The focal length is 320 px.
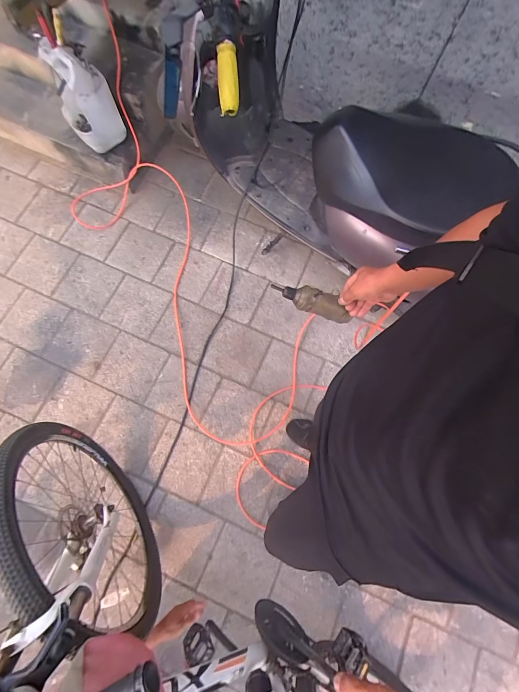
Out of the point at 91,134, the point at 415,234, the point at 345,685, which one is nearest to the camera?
the point at 345,685

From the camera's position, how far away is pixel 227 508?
122.3cm

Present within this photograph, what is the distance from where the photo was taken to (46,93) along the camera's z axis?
58.37 inches

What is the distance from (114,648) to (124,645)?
1.7 cm

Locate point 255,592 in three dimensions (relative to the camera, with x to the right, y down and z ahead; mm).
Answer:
(-14, 874, 1126)

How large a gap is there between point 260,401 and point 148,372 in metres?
0.491

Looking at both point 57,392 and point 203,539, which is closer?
point 203,539

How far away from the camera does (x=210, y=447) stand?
50.07 inches

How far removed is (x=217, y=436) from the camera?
1280mm

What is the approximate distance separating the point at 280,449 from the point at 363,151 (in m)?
1.059

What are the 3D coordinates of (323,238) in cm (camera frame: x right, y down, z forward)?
(24.6, -41.5, 122.3)

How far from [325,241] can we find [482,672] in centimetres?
159.9

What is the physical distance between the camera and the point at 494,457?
0.175m

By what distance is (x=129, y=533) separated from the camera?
1.150 meters

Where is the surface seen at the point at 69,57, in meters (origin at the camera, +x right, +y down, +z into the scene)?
(-0.654, -0.992, 1.094)

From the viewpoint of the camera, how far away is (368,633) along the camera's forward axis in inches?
43.31

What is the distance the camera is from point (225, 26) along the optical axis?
62.7 centimetres

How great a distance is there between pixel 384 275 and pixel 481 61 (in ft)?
3.908

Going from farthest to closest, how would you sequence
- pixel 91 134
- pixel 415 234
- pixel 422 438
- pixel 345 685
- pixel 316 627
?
1. pixel 91 134
2. pixel 316 627
3. pixel 415 234
4. pixel 345 685
5. pixel 422 438

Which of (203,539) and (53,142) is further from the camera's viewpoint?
(53,142)

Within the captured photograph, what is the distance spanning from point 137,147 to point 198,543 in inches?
65.29

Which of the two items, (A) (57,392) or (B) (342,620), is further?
(A) (57,392)

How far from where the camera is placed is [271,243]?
145.1 centimetres
